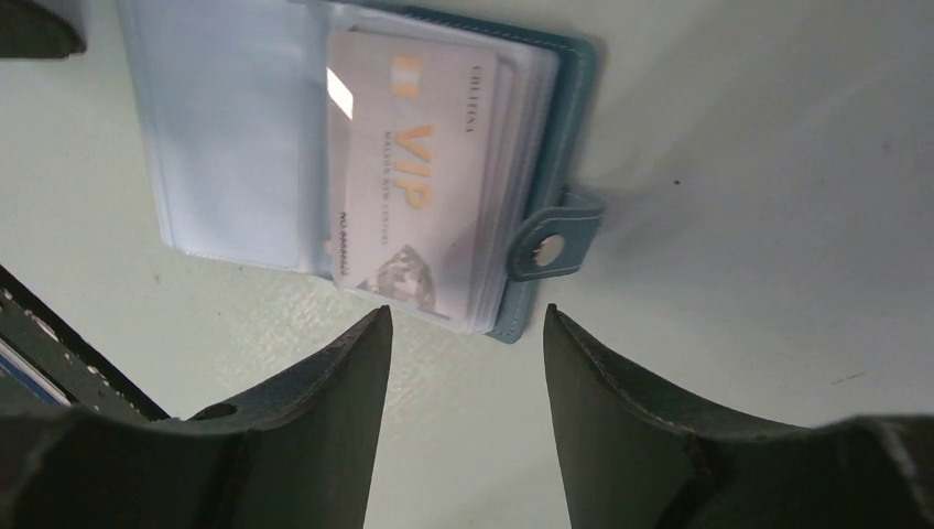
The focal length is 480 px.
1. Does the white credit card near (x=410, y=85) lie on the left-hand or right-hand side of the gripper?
left
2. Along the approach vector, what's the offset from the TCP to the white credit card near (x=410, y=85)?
46mm
